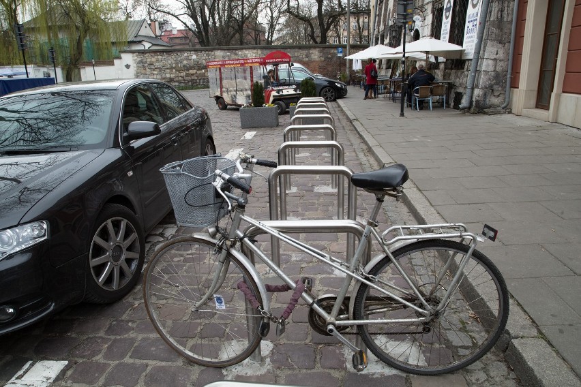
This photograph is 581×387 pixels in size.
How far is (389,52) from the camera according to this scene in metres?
19.6

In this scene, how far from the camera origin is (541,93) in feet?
38.9

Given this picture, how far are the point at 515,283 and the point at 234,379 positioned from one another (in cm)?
218

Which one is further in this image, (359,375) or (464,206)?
(464,206)

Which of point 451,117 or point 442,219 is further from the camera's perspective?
point 451,117

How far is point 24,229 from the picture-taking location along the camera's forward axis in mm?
2773

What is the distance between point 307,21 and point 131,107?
4357 cm

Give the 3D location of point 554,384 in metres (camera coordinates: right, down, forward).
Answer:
(1.38, 1.00, 2.41)

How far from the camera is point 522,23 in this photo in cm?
1225

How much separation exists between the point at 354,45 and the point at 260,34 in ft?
112

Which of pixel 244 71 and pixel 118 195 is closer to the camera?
pixel 118 195

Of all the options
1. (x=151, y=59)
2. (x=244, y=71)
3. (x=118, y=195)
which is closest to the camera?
(x=118, y=195)

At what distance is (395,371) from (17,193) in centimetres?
264

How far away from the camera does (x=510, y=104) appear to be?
1285cm

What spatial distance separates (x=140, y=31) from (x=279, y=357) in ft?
230

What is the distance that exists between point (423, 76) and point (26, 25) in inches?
1265

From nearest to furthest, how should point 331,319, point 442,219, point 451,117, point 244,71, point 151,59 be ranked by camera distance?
point 331,319 < point 442,219 < point 451,117 < point 244,71 < point 151,59

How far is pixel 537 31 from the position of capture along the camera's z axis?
38.0 feet

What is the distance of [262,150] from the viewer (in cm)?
998

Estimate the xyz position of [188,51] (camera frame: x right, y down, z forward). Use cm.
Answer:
(-884, -1233, 3997)

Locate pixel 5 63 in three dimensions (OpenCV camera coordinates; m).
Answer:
(-20.01, -9.16, 32.31)

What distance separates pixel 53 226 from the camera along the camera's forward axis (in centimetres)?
290

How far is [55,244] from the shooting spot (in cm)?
290
